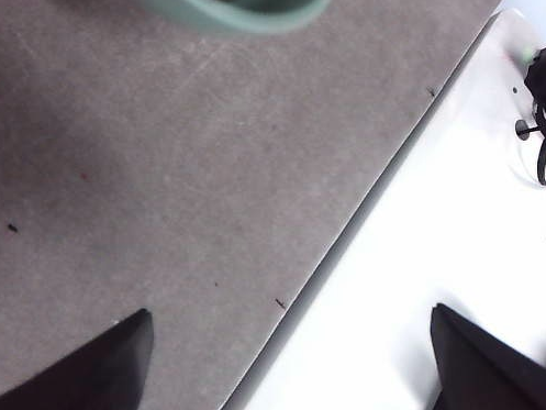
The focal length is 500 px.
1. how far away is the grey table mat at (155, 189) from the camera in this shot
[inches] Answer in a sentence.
From where the picture was taken, the grey table mat at (155, 189) is about 11.5 in away.
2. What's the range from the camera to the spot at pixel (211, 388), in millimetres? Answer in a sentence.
From where the picture was taken, the spot at pixel (211, 388) is about 293 mm away.
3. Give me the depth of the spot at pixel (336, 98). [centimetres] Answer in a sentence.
The spot at pixel (336, 98) appears at a camera distance of 36.0 cm.
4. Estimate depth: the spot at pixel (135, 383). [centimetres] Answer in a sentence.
Along the camera's viewing axis, the spot at pixel (135, 383) is 11.1 cm out.
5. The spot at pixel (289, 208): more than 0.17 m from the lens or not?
yes
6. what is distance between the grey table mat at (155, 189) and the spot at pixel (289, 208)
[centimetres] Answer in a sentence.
The distance separating the grey table mat at (155, 189) and the spot at pixel (289, 208) is roughly 8.9 cm.
